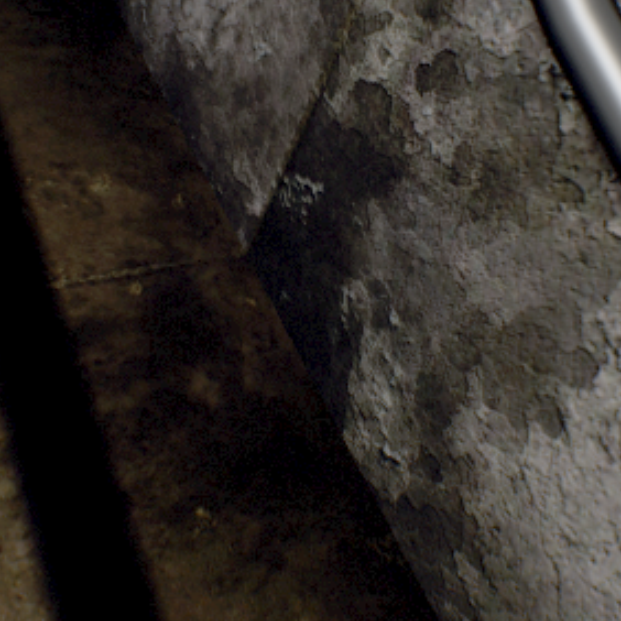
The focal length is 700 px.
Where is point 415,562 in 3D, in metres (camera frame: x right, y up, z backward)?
(0.16, -0.37, -1.16)

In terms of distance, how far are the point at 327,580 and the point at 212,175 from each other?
2.63ft

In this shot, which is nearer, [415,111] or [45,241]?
[415,111]

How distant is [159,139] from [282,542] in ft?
2.86

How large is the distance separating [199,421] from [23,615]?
35cm

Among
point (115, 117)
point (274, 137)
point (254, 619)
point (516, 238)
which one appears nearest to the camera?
point (516, 238)

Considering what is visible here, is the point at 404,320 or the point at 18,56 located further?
the point at 18,56

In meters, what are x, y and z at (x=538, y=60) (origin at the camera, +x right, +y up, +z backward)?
(0.25, 0.28, -0.75)

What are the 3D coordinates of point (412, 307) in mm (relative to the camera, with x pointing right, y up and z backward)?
(146, 13, -1030)

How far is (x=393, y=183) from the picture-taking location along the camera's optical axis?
39.5 inches

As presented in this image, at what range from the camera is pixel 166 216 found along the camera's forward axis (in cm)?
140

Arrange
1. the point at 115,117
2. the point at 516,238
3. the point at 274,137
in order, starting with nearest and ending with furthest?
the point at 516,238 → the point at 274,137 → the point at 115,117

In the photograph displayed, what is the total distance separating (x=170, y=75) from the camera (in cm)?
156

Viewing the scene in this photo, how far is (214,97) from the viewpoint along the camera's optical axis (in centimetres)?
140

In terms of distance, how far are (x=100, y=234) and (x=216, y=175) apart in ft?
0.93

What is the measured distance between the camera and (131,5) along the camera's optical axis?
1.68 m

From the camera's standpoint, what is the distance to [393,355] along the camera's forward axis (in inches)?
43.1

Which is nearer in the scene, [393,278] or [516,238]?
[516,238]

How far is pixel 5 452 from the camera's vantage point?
41.0 inches

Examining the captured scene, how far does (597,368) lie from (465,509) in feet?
1.08

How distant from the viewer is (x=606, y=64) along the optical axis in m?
0.58

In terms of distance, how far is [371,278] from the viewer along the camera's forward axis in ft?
3.60

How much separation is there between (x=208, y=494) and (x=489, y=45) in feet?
2.48
